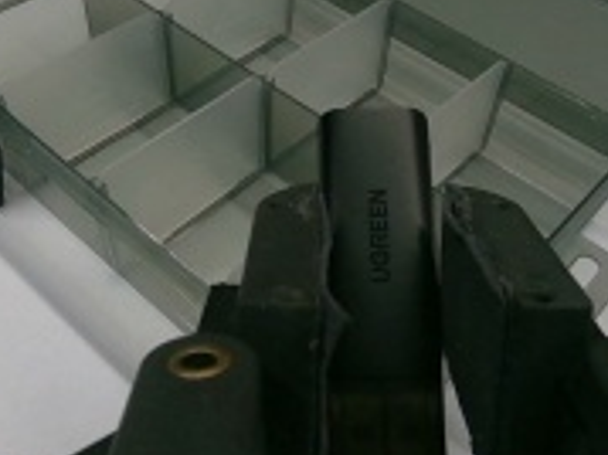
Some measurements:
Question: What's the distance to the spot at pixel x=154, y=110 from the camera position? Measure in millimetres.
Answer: 268

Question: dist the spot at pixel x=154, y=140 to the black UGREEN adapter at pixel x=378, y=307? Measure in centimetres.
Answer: 12.8

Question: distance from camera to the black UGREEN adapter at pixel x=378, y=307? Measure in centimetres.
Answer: 8.7

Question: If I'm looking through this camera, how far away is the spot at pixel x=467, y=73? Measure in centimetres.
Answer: 25.3

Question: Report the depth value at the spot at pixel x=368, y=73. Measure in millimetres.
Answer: 272

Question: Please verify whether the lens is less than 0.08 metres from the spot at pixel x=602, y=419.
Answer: Yes.

